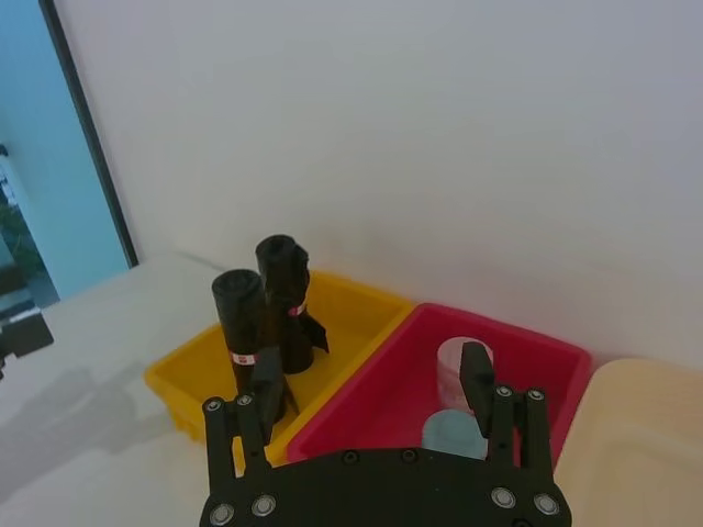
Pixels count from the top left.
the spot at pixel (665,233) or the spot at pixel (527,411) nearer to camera the spot at pixel (527,411)
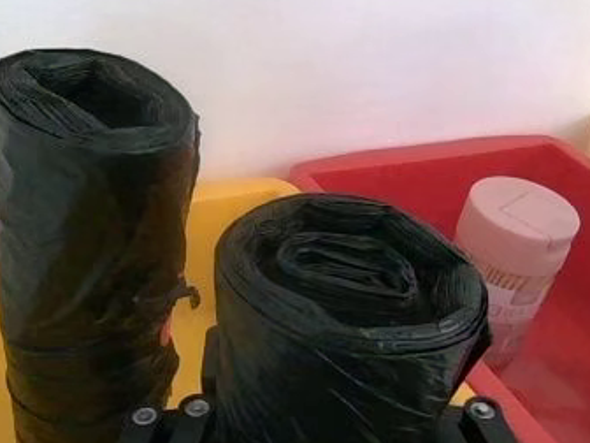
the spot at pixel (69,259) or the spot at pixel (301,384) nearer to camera the spot at pixel (301,384)
